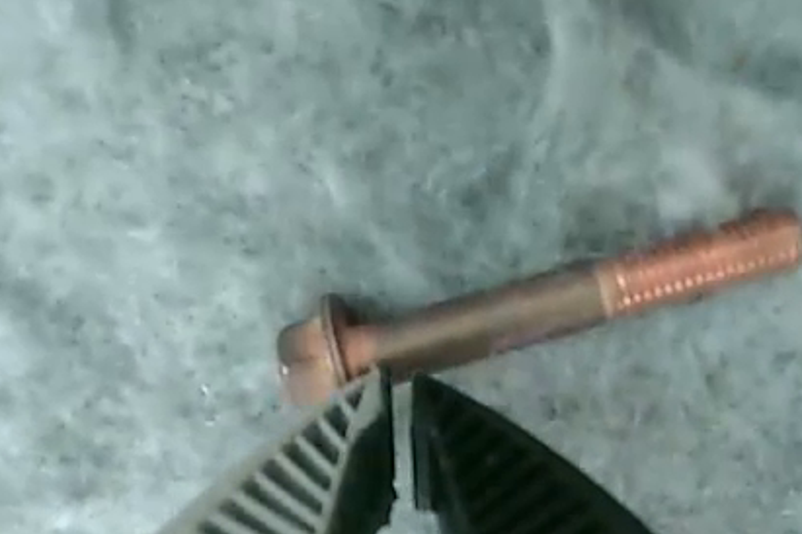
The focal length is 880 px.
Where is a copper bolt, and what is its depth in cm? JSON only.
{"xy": [545, 303], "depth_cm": 13.3}
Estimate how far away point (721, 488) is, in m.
0.16
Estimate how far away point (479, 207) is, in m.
0.13
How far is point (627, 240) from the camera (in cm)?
13.4
